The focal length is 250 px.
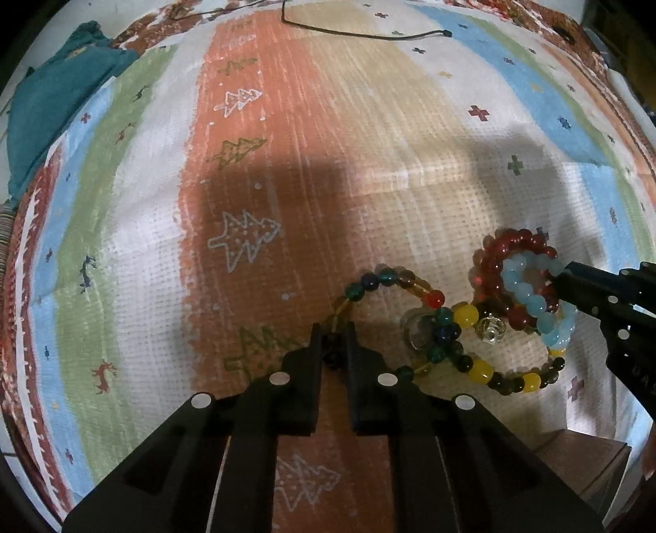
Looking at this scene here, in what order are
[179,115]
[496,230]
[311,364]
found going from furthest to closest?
1. [179,115]
2. [496,230]
3. [311,364]

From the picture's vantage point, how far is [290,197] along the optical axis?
0.450 feet

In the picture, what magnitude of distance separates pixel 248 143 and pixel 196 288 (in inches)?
3.95

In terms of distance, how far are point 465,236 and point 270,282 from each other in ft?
0.364

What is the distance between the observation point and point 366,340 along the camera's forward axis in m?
0.118

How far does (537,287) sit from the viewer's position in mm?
120

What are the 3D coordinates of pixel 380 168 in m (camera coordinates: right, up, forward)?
(0.029, 0.061, 0.140)

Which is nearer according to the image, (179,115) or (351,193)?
(351,193)

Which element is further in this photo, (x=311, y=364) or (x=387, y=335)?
(x=387, y=335)

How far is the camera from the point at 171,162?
0.147m

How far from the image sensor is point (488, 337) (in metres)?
0.114

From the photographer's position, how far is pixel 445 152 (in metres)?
0.142

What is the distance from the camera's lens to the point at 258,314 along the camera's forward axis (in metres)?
0.121

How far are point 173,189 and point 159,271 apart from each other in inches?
2.23

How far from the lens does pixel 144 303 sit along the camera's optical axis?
0.122m

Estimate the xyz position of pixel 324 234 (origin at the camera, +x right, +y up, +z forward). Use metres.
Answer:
(-0.004, 0.019, 0.133)

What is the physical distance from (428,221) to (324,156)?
0.073 m

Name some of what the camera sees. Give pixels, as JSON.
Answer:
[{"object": "mixed-colour bracelet", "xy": [386, 283]}]
